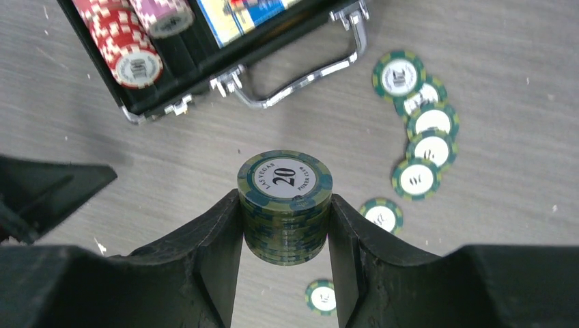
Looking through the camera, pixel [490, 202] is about 25 cm away.
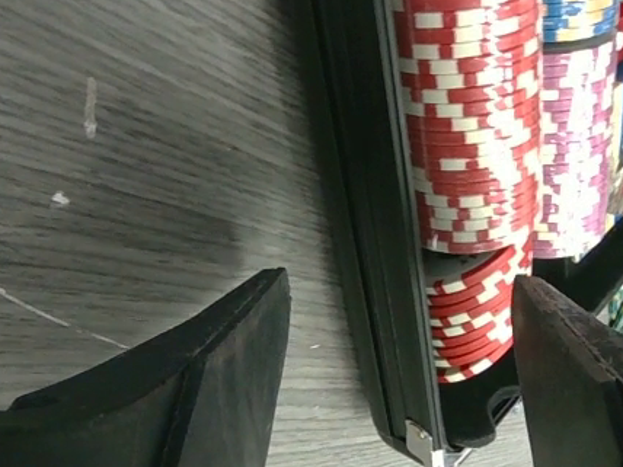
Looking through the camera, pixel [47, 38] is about 11 cm away.
